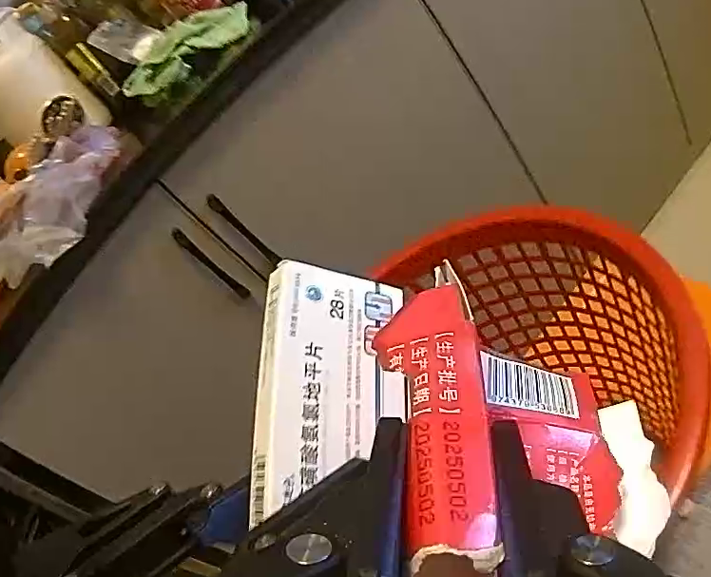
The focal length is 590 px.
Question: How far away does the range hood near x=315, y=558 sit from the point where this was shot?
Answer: no range hood in view

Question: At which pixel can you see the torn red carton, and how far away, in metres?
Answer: x=451, y=436, 0.103 m

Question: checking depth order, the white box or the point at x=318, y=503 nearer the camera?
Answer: the point at x=318, y=503

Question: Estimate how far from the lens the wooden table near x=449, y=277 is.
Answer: no wooden table visible

